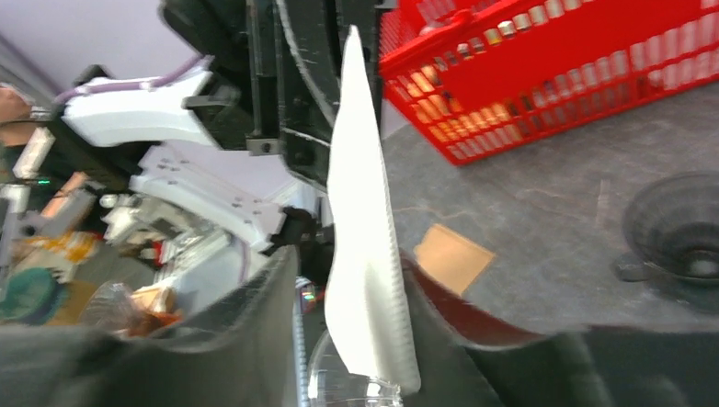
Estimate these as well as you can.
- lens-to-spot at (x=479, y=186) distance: 596 millimeters
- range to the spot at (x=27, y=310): 2331 millimeters
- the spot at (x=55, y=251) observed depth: 3847 millimeters
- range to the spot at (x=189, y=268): 964 millimeters
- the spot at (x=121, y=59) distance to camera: 688 millimeters
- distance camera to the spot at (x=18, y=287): 2505 millimeters
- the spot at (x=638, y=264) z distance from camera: 414 millimeters
